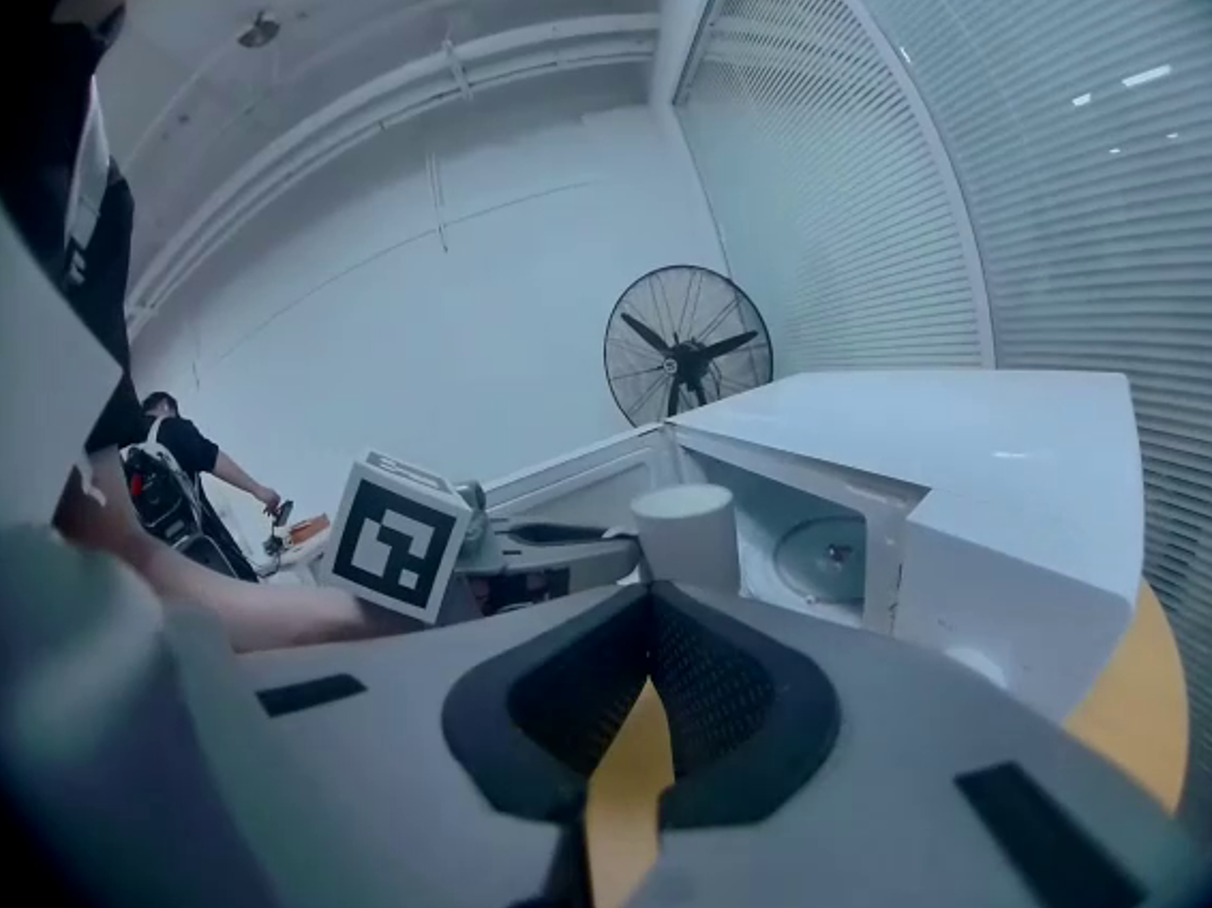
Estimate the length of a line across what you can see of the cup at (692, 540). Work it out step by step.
True span ≈ 7.2 cm
Edge pixels: (640, 545), (736, 537)
Span in the image = √((736 − 640)² + (545 − 537)²) = 96 px
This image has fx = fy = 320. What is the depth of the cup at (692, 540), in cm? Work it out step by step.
Distance from the camera = focal length × true span ÷ span in the image = 320 × 7.2 ÷ 96 = 24.0 cm
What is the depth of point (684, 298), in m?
1.230
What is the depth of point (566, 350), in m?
1.597
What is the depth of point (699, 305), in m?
1.214
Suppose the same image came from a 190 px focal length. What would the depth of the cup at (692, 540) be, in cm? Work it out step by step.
Distance from the camera = focal length × true span ÷ span in the image = 190 × 7.2 ÷ 96 = 14.2 cm
